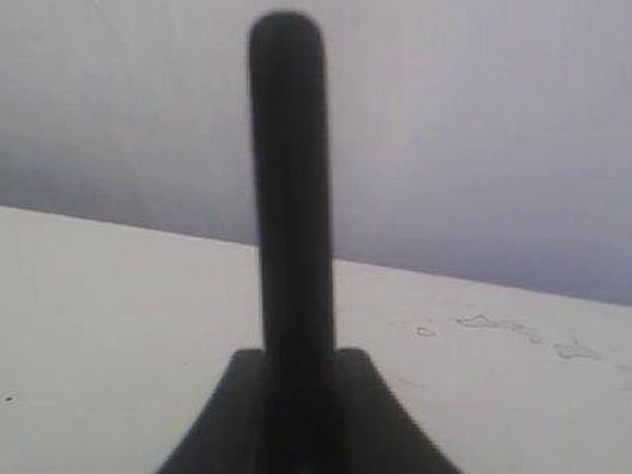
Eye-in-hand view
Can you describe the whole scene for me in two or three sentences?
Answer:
A dark, blurry upright bar with a rounded top rises from a wider dark base at the bottom of the photo, probably part of the gripper. Behind it is a plain pale surface with a few small marks and thin squiggly outlines on the right. Beyond its slanting far edge is a plain greyish-lavender backdrop that looks like a wall.
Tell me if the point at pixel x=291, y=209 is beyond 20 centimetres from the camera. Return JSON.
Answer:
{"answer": false}
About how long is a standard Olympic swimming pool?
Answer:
50 metres
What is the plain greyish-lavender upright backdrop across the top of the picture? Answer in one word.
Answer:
Wall
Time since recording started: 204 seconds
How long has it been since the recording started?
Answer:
204 seconds
